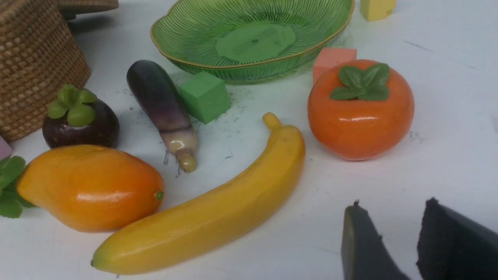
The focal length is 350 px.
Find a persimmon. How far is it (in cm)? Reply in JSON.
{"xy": [360, 99], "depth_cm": 26.2}
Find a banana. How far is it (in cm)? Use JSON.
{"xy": [189, 230], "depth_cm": 22.5}
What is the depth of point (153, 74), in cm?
36.5
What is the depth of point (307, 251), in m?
0.24
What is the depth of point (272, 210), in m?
0.25
